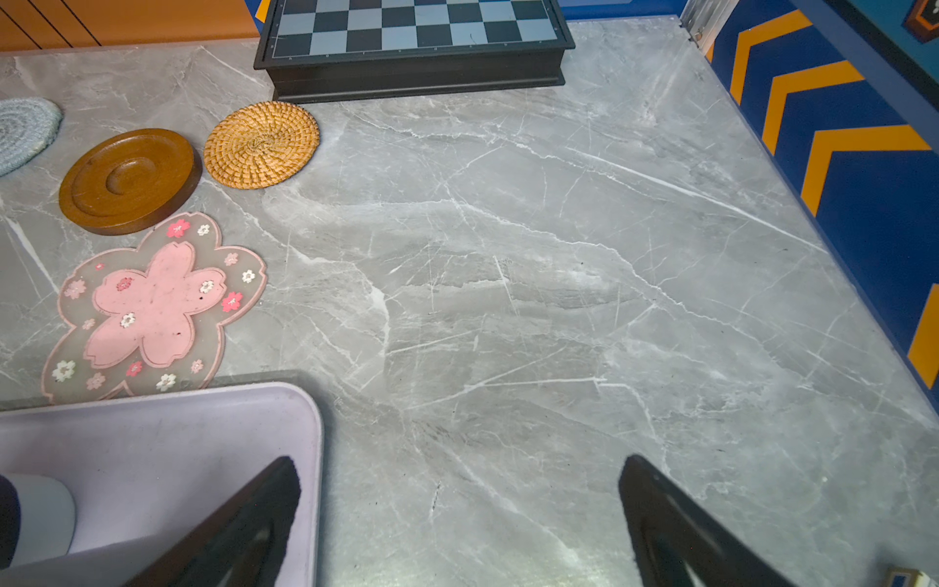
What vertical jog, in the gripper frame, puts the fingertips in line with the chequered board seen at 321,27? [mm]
up 156 millimeters
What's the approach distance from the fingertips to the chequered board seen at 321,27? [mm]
360 millimeters
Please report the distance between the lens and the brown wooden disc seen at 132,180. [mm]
302 millimeters
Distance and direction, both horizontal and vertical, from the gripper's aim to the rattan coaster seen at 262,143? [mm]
left 186 millimeters, up 57 millimeters
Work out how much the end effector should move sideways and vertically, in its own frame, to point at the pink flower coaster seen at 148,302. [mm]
left 236 millimeters, down 39 millimeters
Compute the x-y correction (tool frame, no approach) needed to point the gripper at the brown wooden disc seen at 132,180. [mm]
left 295 millimeters, up 31 millimeters
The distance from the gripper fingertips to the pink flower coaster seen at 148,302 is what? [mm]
289 millimeters
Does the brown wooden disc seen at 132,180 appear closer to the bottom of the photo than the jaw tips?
no
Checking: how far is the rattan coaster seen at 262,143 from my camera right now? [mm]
320 millimeters
